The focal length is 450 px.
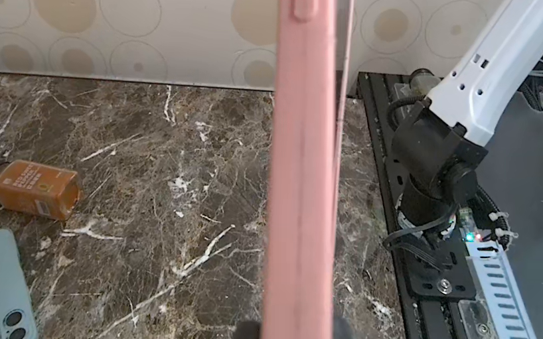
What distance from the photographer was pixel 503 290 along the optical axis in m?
0.502

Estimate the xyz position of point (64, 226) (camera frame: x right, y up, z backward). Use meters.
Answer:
(-0.238, -0.056, -0.543)

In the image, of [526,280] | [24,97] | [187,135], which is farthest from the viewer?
[24,97]

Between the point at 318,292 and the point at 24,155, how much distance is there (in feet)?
2.117

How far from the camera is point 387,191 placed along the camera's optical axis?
59.5 centimetres

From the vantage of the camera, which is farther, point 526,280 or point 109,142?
point 109,142

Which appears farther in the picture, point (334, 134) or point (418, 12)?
point (418, 12)

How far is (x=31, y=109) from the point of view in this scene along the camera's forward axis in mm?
685

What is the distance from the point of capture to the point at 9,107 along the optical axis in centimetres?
68.7

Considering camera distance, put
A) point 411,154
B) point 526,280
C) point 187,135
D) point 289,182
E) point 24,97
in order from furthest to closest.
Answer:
point 24,97 > point 187,135 > point 526,280 > point 411,154 > point 289,182

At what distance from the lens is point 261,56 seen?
0.779 metres

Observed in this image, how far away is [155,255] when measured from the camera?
1.710 ft

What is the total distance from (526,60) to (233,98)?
436 millimetres

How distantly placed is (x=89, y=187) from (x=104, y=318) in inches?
6.88

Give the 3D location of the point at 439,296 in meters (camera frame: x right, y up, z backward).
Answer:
(0.175, -0.120, -0.487)

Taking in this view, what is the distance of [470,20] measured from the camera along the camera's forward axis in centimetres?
71.2

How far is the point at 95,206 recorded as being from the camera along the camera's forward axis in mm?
564

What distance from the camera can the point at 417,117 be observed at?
18.47 inches

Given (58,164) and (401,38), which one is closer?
(58,164)

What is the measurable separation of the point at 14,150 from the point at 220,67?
0.342 metres

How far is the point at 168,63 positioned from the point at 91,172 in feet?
0.895

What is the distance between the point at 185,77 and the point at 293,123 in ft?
2.544

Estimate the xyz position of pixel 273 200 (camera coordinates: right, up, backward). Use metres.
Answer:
(0.000, -0.004, -0.074)
